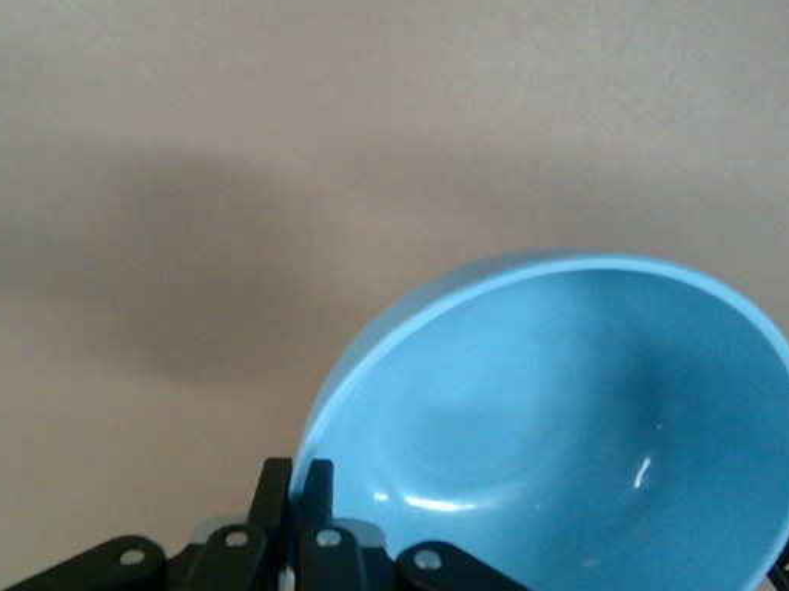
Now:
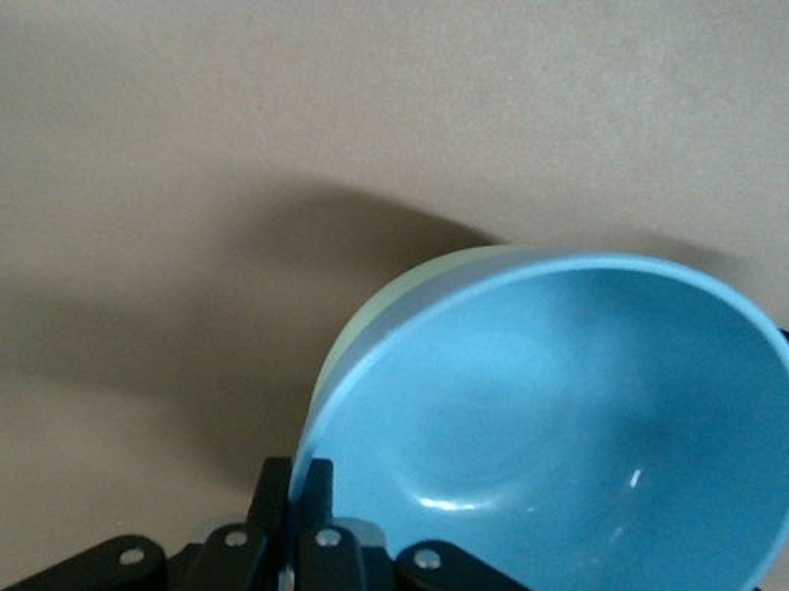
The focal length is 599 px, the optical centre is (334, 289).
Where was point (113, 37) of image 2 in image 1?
[405, 283]
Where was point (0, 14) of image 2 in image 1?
[352, 280]
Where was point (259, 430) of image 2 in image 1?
hidden
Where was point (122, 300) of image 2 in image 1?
hidden
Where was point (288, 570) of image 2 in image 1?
on the gripper
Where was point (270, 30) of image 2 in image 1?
hidden
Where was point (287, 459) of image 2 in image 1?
on the gripper
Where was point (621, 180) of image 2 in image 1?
hidden
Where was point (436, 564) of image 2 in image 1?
on the gripper
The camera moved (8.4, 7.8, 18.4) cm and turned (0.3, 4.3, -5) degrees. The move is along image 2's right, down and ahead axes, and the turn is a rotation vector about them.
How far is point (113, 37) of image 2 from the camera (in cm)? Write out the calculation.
Same point in image 1: (405, 283)
Lens distortion: small
Corrected for the turn = (405, 283) rotated by (-0.3, -4.3, 5) degrees = (360, 290)
Disparity in y = 290 - 37 = 253 px
Pixels from centre = 290 - 289 = 1 px
Depth = (focal length * move down - pixels from centre * move ahead) / disparity = (599 * 7.8 - 1 * 18.4) / 253 = (4672.2 - 18.4) / 253 = 4653.8 / 253 = 18.4 cm
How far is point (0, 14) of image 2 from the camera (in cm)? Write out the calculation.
Same point in image 1: (352, 280)
Lens distortion: small
Corrected for the turn = (352, 280) rotated by (-0.3, -4.3, 5) degrees = (308, 283)
Disparity in x = 308 - 0 = 308 px
Pixels from centre = 308 - 334 = -26 px
Depth = (focal length * move right - pixels from centre * move ahead) / disparity = (599 * 8.4 - (-26) * 18.4) / 308 = (5031.6 - (-478.4)) / 308 = 5510 / 308 = 17.9 cm
